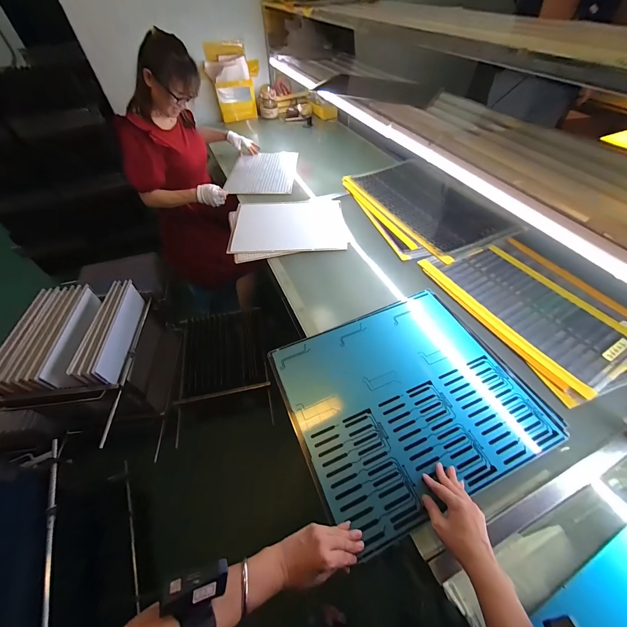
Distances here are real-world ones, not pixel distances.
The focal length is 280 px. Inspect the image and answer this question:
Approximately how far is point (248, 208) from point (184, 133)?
466mm

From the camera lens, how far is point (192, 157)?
49.08 inches

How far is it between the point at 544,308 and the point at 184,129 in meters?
1.489

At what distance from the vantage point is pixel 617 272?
1.651ft

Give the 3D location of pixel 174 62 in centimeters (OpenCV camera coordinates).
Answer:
(-50.4, -91.0, 101.7)

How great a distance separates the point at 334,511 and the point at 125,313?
3.374 feet

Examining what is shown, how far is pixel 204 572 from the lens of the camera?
1.082 ft

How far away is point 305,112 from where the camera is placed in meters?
1.899

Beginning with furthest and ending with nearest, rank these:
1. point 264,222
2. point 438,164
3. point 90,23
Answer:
point 90,23 → point 264,222 → point 438,164

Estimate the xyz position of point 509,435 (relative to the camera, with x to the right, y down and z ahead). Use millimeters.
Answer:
(401, 250, 572)

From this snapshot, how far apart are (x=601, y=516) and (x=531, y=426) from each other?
0.162 m

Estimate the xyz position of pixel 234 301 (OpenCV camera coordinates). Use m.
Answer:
(-0.520, -0.082, 1.832)

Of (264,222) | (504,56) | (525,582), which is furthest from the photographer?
(264,222)

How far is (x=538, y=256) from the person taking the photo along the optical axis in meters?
0.912

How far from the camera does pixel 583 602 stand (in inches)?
24.20

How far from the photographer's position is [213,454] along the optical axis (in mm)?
1294

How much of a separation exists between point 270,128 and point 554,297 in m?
1.949

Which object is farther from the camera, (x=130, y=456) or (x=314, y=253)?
(x=130, y=456)

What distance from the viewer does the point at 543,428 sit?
58.3 centimetres

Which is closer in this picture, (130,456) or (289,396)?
(289,396)

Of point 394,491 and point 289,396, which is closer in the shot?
point 394,491

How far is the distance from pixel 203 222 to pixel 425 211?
123.8 cm

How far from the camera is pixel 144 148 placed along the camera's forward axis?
3.572ft
